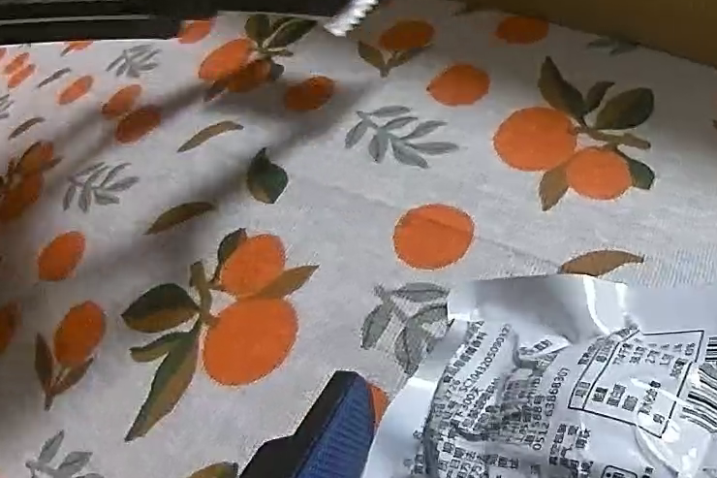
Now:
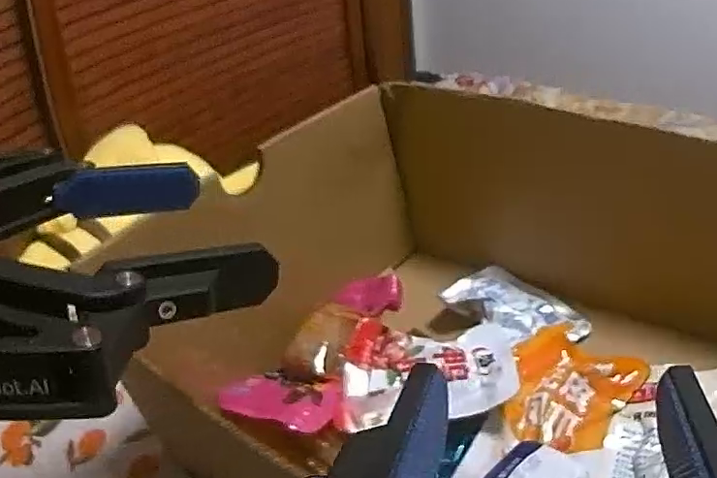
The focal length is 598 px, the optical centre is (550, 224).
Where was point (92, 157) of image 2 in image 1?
out of view
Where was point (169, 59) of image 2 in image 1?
out of view
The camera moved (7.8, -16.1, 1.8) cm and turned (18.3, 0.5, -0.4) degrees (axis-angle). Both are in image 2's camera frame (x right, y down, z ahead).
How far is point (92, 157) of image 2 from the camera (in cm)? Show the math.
Match in image 1: out of view, so can't triangulate
Depth ≈ 56.8 cm
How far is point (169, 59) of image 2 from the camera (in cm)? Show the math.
Match in image 1: out of view, so can't triangulate
Depth ≈ 79.7 cm
